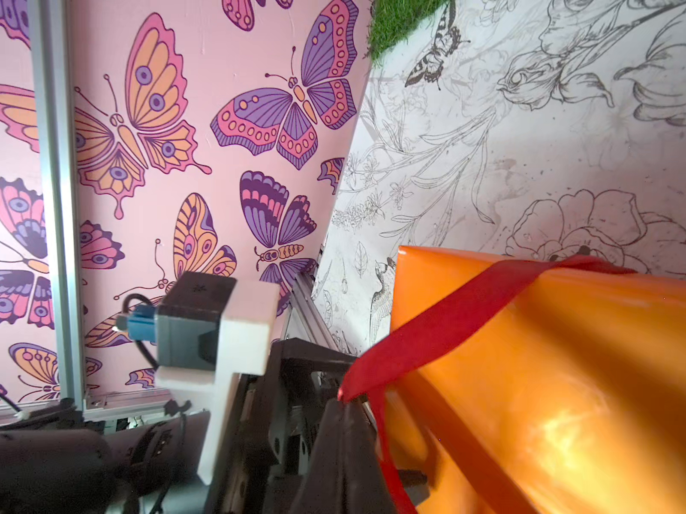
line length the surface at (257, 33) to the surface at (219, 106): 11.5 cm.
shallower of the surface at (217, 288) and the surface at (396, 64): The surface at (217, 288).
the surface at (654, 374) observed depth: 8.4 cm.
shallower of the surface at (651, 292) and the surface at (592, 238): The surface at (651, 292).
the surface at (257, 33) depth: 42.4 cm.
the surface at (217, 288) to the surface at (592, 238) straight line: 22.9 cm.
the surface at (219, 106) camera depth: 44.4 cm.
